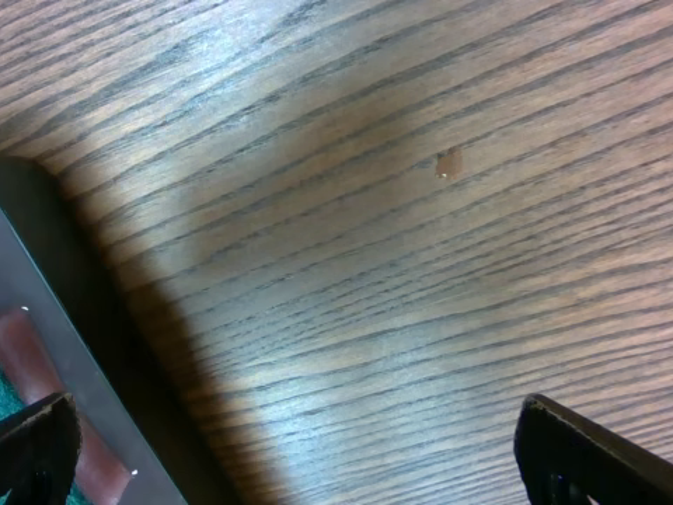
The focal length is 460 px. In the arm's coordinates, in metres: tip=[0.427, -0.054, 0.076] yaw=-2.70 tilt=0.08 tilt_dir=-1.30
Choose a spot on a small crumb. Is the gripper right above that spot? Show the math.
Small crumb: pixel (450, 156)
Where the gripper would land: (294, 270)
Error right in the picture ≈ 0.054 m
Error up in the picture ≈ 0.043 m
Picture right, in the arm's axes = (cos(yaw), sin(yaw)) = (cos(-2.70), sin(-2.70)) = (-0.904, -0.427)
Picture up, in the arm's axes = (-sin(yaw), cos(yaw)) = (0.427, -0.904)
Move = error right * picture right + error up * picture up = 0.054 * (-0.904, -0.427) + 0.043 * (0.427, -0.904) = (-0.030, -0.062) m
New position = tip + move = (0.427, -0.054) + (-0.030, -0.062) = (0.397, -0.116) m
Length of the move = sqrt((-0.030)^2 + (-0.062)^2) = 0.069 m
Lined up (within 0.02 m)? 0.069 >= 0.02, so no
